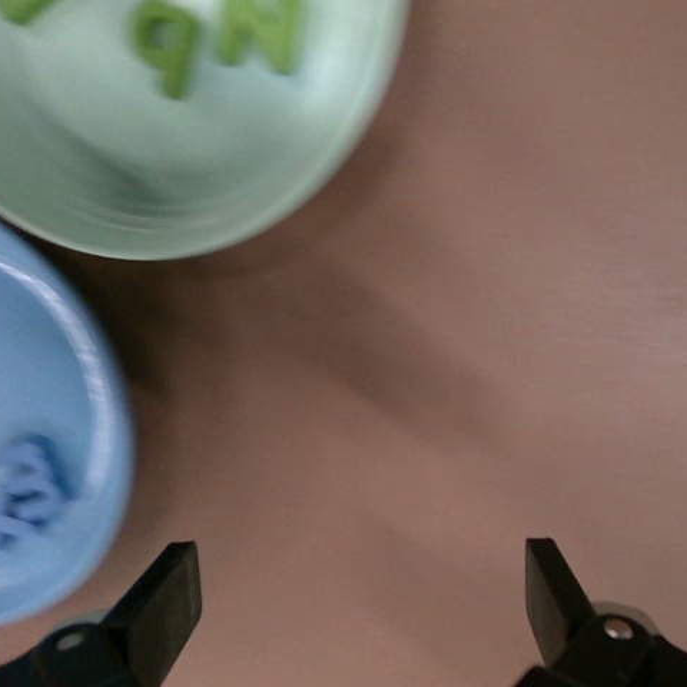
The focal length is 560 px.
<question>the green letter near [165, 29] relative to the jaws, all three axes please
Use a full sentence.</question>
<answer>Expressed in the hand's own frame, the displacement to the green letter near [165, 29] is 3.1 inches to the left, 6.9 inches up and 2.7 inches forward.</answer>
<question>What forward distance along the tool axis separates the fingertips from the blue plate near [35, 435]? Use a full sentence.</question>
<answer>The blue plate near [35, 435] lies ahead of the gripper tips, along the gripper axis, by 3.7 inches.</answer>
<question>Relative to my gripper, is the blue plate near [35, 435] on the left or the right? Use a full sentence.</question>
<answer>Relative to the end effector, the blue plate near [35, 435] falls on the left.</answer>
<question>How far is the pale mint green plate near [60, 129] from my fingertips? Reply in plain English.</question>
<answer>Distance from the fingertips to the pale mint green plate near [60, 129]: 7.9 inches.</answer>
